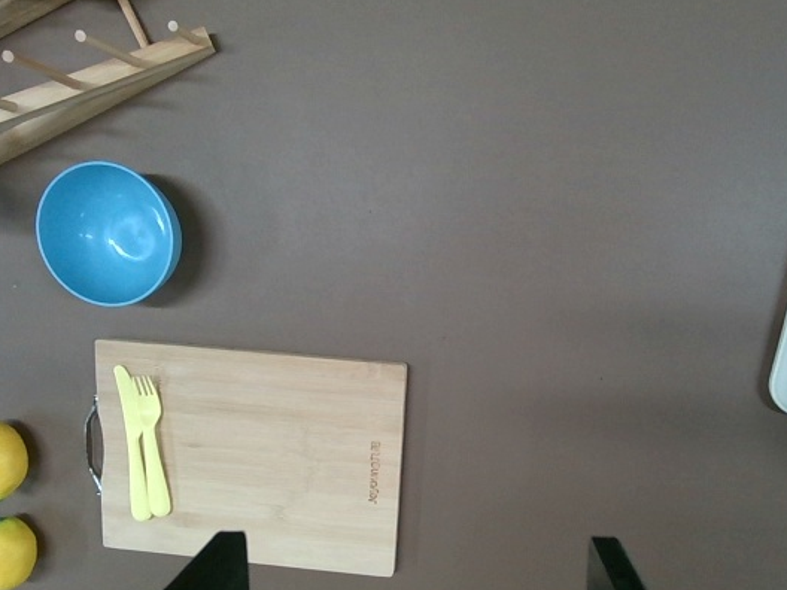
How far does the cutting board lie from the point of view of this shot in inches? 24.0
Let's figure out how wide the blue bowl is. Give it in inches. 5.3
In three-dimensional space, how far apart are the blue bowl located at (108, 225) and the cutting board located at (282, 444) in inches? 11.0
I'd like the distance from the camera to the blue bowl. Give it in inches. 22.5
